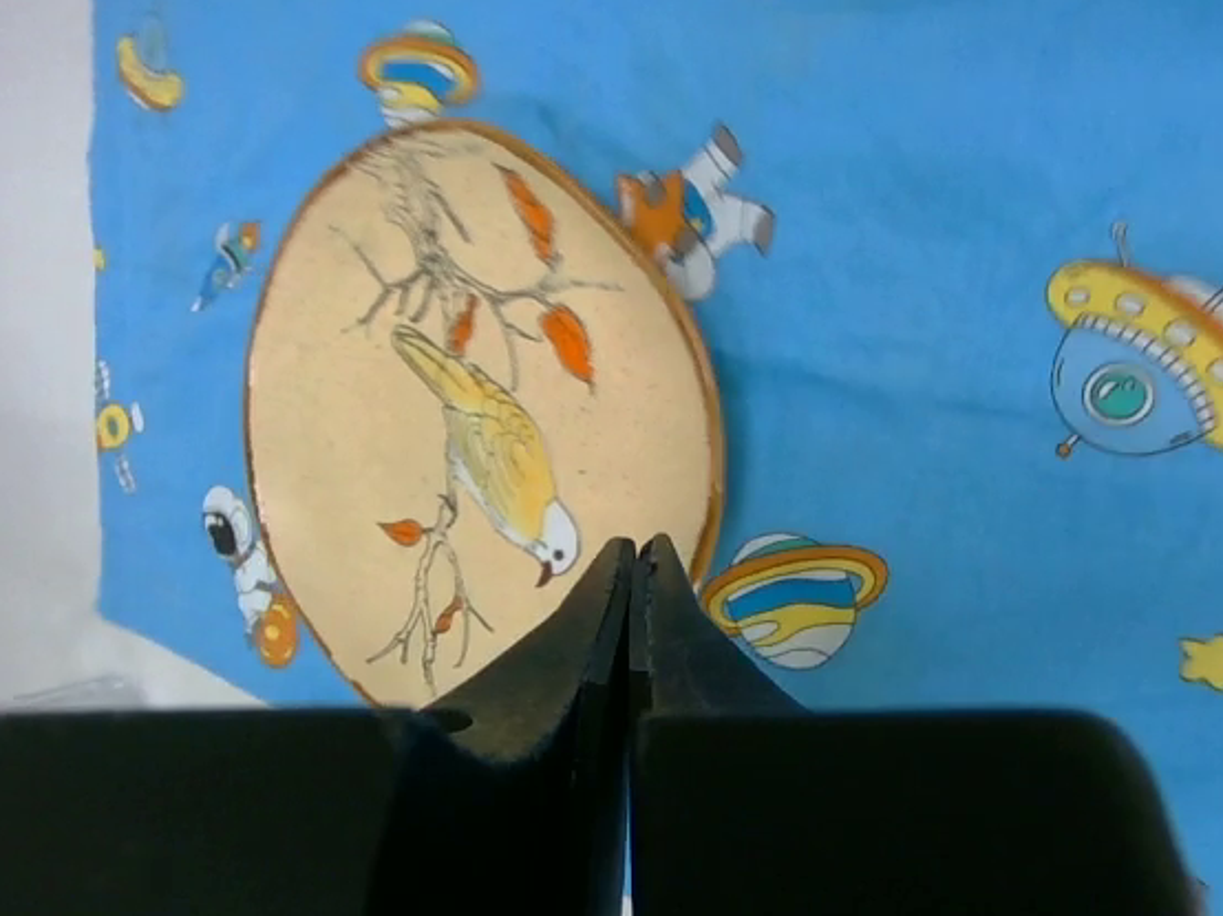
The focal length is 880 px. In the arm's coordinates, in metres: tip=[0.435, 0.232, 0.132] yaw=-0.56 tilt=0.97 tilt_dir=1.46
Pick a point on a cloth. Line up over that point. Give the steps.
Cloth: pixel (866, 131)
Where the gripper would land: (837, 502)
Gap right in the image: about 0.011 m
Gap up in the image: about 0.090 m
Image right, in the arm's axes = (cos(yaw), sin(yaw)) = (cos(-0.56), sin(-0.56)) = (0.847, -0.531)
Image up, in the arm's axes = (-sin(yaw), cos(yaw)) = (0.531, 0.847)
Move = gap right * image right + gap up * image up = 0.011 * (0.847, -0.531) + 0.090 * (0.531, 0.847) = (0.057, 0.070) m
Target = tip + move = (0.435, 0.232) + (0.057, 0.070) = (0.492, 0.302) m
Distance to move = sqrt(0.057^2 + 0.070^2) = 0.090 m
Lined up to begin with (within 0.02 m)? 0.090 >= 0.02, so no
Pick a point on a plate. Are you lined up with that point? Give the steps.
Plate: pixel (482, 400)
Where the gripper would land: (837, 502)
Gap right in the image: about -0.118 m
Gap up in the image: about 0.028 m
Image right, in the arm's axes = (cos(yaw), sin(yaw)) = (cos(-0.56), sin(-0.56)) = (0.847, -0.531)
Image up, in the arm's axes = (-sin(yaw), cos(yaw)) = (0.531, 0.847)
Move = gap right * image right + gap up * image up = -0.118 * (0.847, -0.531) + 0.028 * (0.531, 0.847) = (-0.085, 0.086) m
Target = tip + move = (0.435, 0.232) + (-0.085, 0.086) = (0.350, 0.318) m
Distance to move = sqrt((-0.085)^2 + 0.086^2) = 0.121 m
Lined up (within 0.02 m)? 0.121 >= 0.02, so no
